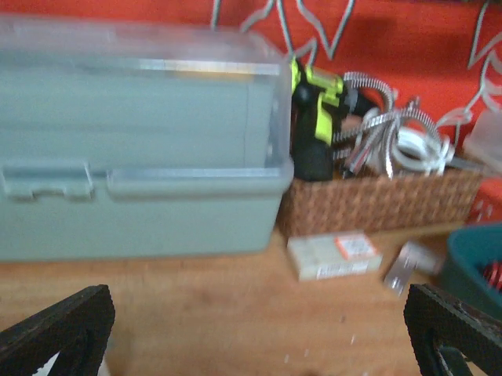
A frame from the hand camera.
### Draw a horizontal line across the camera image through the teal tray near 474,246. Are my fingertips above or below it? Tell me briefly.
The fingertips appear below the teal tray near 474,246 in the camera image.

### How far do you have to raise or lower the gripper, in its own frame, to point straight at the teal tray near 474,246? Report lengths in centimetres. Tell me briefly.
It's 12.6 cm down.

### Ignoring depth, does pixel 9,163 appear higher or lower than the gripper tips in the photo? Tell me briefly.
In the photo, pixel 9,163 appears higher than the gripper tips.

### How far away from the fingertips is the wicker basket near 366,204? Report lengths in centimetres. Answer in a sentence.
The separation between the fingertips and the wicker basket near 366,204 measures 29.3 cm.

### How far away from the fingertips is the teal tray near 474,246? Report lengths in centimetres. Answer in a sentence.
The separation between the fingertips and the teal tray near 474,246 measures 33.7 cm.

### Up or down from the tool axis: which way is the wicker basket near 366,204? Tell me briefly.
Go down.

